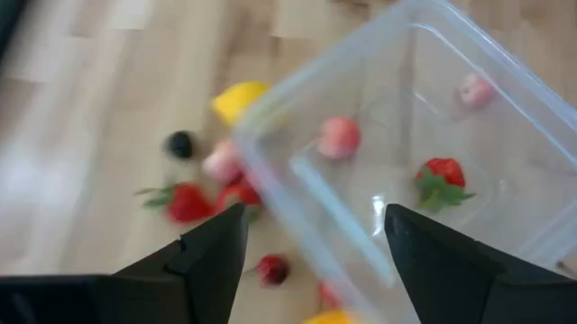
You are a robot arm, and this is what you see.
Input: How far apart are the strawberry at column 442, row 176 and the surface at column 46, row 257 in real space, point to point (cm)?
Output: approximately 32.0 cm
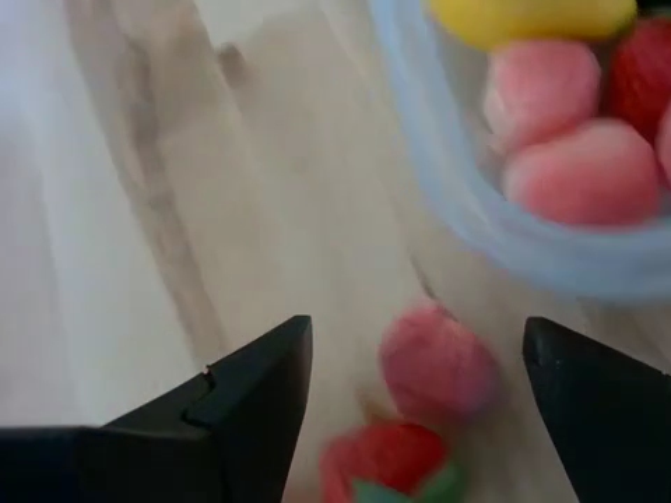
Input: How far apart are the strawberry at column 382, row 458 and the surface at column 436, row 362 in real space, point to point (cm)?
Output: approximately 2.6 cm
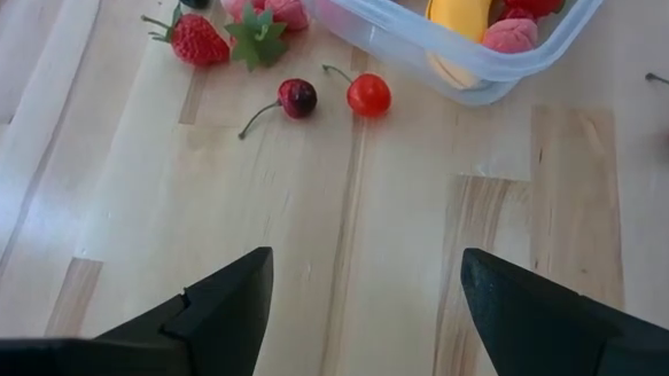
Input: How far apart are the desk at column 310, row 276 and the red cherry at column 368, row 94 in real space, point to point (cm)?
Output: approximately 10.7 cm
